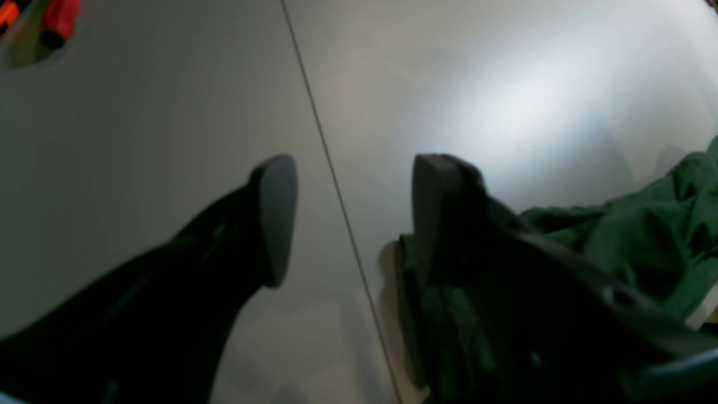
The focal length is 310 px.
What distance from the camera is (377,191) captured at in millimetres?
219

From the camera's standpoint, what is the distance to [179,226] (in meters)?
0.172

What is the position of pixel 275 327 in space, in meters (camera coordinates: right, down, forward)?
(-0.051, 0.069, 0.173)

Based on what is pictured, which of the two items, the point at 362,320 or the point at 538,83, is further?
the point at 538,83

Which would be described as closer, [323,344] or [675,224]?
[323,344]

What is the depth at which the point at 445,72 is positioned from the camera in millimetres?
275

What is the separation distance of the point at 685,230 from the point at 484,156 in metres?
0.231

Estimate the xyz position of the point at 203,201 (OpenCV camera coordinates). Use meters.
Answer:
(-0.095, -0.002, 0.179)

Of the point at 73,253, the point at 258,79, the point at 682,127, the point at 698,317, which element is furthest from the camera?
the point at 682,127

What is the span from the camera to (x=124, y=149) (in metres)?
0.173

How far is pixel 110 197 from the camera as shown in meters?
0.164

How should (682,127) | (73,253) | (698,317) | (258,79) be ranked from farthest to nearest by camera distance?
(682,127) > (698,317) > (258,79) > (73,253)

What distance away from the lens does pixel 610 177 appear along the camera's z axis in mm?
306

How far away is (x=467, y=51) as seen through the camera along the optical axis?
29.4cm

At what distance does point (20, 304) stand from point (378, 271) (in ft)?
0.601

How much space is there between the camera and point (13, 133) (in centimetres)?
15.8

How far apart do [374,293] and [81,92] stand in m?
0.211

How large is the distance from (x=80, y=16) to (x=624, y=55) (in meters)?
0.553

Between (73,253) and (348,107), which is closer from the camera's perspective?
(73,253)

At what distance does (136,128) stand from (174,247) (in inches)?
6.10

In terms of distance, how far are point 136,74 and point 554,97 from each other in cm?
36.3

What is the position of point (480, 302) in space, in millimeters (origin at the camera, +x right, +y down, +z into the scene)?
(32, 27, 85)

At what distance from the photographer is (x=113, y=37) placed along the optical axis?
0.619 ft
